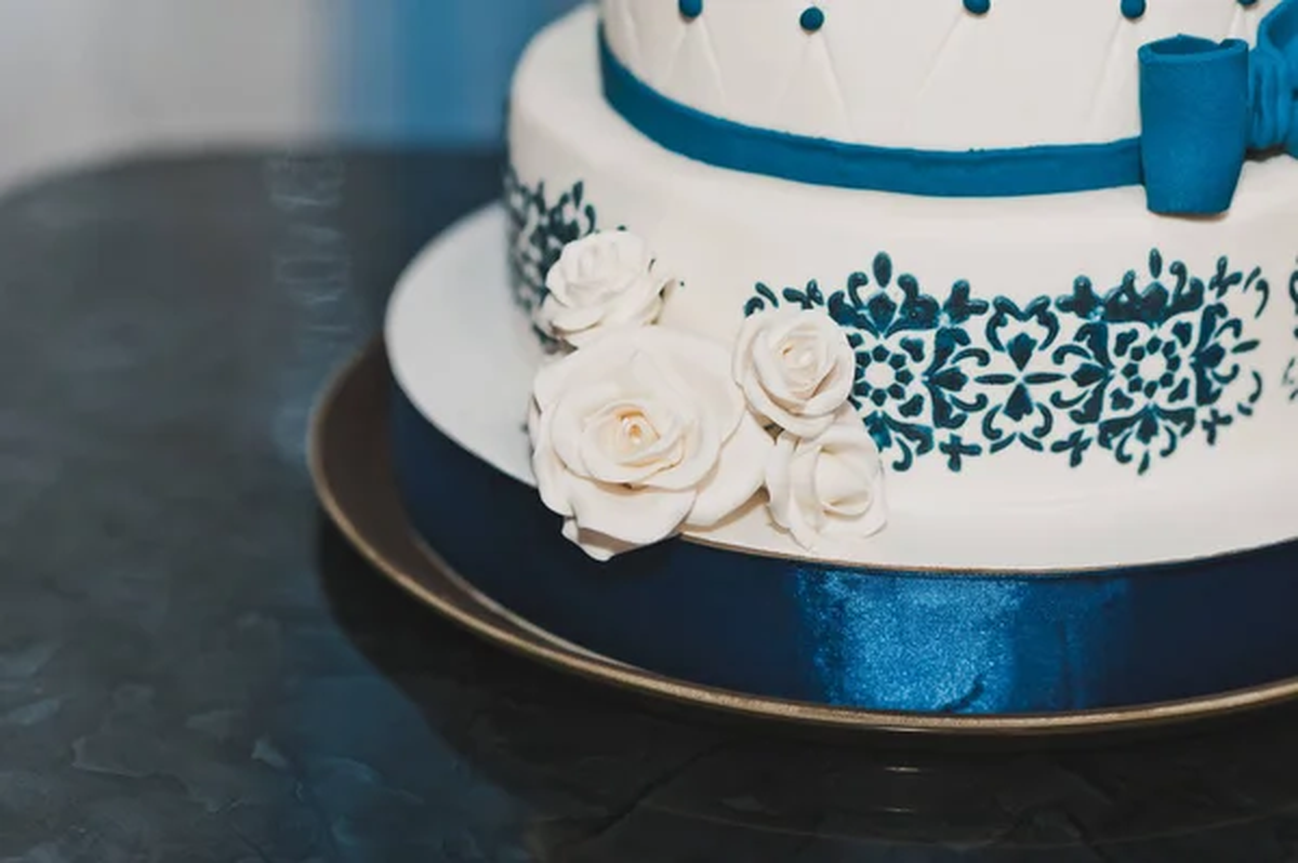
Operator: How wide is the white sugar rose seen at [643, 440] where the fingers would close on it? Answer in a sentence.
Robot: A grasp on the white sugar rose seen at [643, 440] requires a jaw opening of about 2.1in.
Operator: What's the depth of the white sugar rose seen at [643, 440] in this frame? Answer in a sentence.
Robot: The white sugar rose seen at [643, 440] has a depth from the camera of 32.3in.
